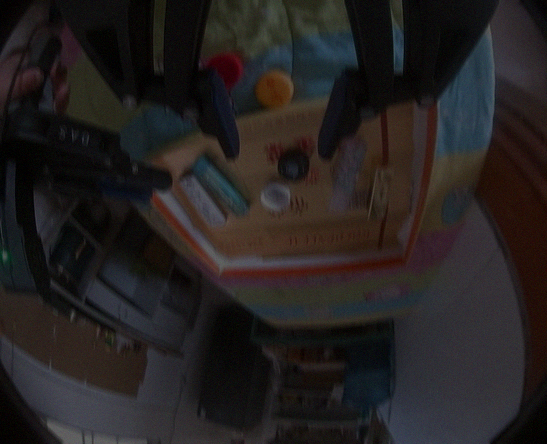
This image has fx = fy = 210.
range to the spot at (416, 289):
38.9 centimeters
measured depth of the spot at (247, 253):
32.7 centimeters
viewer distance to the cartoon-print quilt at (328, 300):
44.6 centimeters
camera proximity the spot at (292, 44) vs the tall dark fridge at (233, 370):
the spot at (292, 44)
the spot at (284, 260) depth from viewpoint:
31.7 centimeters
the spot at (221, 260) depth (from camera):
34.2 centimeters
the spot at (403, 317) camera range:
63.9 centimeters
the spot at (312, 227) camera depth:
25.5 centimeters
